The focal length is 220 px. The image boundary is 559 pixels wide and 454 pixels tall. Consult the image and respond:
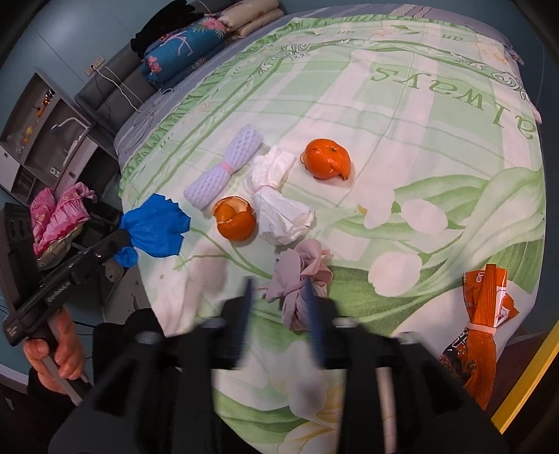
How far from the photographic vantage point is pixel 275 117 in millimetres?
365

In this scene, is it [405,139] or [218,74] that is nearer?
[405,139]

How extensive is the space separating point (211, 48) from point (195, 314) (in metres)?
1.636

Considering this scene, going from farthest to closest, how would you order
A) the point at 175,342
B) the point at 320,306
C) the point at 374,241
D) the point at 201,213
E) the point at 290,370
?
1. the point at 201,213
2. the point at 374,241
3. the point at 290,370
4. the point at 320,306
5. the point at 175,342

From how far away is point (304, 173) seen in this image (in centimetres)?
27.0

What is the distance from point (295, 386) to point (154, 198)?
0.238 meters

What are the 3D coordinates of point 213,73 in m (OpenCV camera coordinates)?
(-0.303, -0.703, 0.768)

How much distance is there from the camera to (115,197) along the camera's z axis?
1312mm

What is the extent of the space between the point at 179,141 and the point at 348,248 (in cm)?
53.3

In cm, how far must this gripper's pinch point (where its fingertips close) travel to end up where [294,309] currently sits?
4.3

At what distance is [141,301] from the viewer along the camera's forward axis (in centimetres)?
97.4

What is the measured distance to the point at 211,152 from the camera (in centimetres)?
40.3

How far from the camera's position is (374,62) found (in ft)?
1.041

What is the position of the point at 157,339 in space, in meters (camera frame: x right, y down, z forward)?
(-0.046, 0.042, 0.063)

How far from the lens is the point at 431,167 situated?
0.196 m

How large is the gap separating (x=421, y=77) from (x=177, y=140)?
614 mm

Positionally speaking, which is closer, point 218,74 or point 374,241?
point 374,241

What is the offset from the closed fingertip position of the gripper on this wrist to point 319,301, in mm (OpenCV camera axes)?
(18, -1, -31)

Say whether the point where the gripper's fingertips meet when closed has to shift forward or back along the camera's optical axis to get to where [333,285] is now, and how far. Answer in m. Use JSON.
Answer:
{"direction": "forward", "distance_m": 0.061}

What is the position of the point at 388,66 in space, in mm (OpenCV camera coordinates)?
(216, -317, 295)

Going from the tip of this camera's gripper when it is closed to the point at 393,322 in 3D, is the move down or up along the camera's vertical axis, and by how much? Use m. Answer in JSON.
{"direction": "down", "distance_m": 0.045}

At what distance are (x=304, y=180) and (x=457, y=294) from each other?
21.7cm

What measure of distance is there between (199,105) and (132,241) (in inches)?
24.42

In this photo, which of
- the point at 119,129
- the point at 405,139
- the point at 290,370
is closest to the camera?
the point at 290,370

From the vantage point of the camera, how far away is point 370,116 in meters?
0.269

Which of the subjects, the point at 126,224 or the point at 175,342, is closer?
the point at 175,342

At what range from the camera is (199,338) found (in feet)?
0.221
